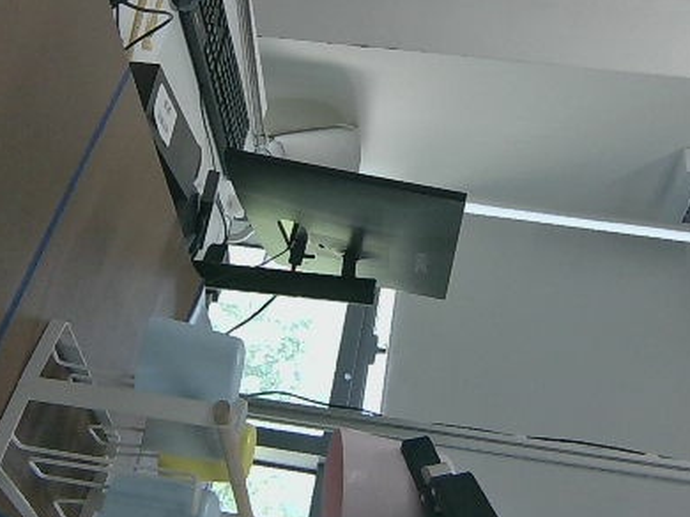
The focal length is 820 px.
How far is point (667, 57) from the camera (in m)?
2.341
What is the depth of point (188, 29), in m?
1.257
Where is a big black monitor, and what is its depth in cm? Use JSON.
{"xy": [345, 227], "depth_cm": 118.1}
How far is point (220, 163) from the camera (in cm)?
152.4
